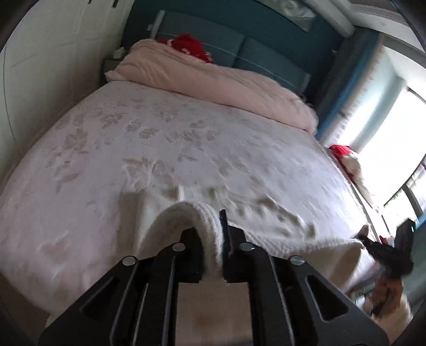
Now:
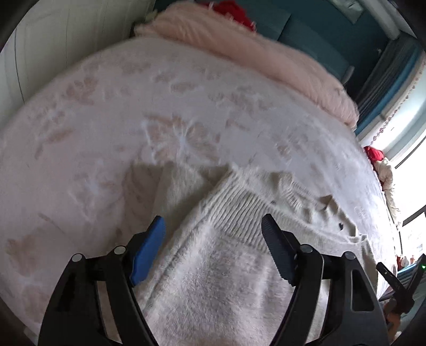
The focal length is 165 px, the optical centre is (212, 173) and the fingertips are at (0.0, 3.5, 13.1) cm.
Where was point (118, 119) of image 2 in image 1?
[107, 164]
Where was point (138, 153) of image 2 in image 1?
[124, 186]
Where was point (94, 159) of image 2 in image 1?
[98, 192]
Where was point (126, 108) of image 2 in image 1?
[111, 155]
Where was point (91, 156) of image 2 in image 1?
[95, 190]
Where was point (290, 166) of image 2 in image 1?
[229, 180]
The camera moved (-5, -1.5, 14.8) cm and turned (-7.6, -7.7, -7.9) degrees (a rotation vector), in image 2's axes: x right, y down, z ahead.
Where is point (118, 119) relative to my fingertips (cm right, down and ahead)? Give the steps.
Same point in image 1: (107, 164)
Lens distortion: too large to triangulate
Depth ≈ 22.2 cm
Right of the camera ≈ -15.1 cm
Down from the camera ≈ -8.6 cm
From the fingertips = (right, down, depth) - fingertips = (-15.1, -8.6, 22.2) - (0.0, 3.5, 13.1) = (-15.1, -12.1, 9.1) cm
Is that point where the fingertips would close? no
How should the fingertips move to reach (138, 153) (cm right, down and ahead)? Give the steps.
Same point in image 1: (124, 186)
Lens distortion: too large to triangulate
Depth ≈ 20.6 cm
Right of the camera ≈ -10.1 cm
Down from the camera ≈ -2.7 cm
From the fingertips = (right, down, depth) - fingertips = (-10.1, -2.7, 20.6) - (0.0, 3.5, 13.1) = (-10.1, -6.2, 7.5) cm
Is that point where the fingertips would close? no
